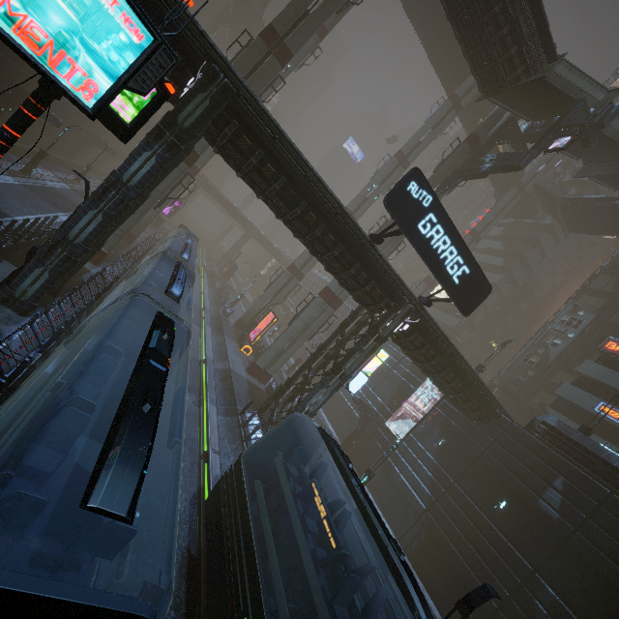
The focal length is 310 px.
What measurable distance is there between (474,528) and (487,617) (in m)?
4.09

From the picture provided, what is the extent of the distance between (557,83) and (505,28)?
219 inches

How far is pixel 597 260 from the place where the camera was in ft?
168

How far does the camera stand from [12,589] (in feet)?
8.27

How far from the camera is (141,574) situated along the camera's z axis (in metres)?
9.08

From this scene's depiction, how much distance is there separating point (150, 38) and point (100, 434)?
707cm

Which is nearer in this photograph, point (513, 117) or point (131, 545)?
point (131, 545)

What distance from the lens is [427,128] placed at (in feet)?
118

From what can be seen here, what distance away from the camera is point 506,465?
20750 mm

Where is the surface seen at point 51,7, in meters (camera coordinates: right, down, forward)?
(-3.00, -3.52, 3.60)

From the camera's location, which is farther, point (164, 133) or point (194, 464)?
point (194, 464)

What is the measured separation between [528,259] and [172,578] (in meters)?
54.4

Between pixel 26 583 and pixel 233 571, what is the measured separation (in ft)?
25.0

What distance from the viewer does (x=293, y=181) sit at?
43.3ft

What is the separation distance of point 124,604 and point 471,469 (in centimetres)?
2492

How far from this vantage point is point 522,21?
18.8 m

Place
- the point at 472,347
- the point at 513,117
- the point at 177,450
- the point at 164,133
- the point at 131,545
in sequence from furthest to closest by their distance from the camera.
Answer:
the point at 472,347
the point at 513,117
the point at 177,450
the point at 164,133
the point at 131,545

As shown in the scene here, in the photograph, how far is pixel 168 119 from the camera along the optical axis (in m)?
11.5

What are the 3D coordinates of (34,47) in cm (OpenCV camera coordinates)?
(-329, -313, 370)

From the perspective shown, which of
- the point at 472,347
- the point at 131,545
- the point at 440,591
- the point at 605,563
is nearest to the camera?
the point at 131,545

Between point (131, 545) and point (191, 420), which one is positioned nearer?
point (131, 545)

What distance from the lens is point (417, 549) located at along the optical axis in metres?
21.3

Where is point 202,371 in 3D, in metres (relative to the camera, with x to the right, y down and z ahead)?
(-7.77, 4.54, 22.50)
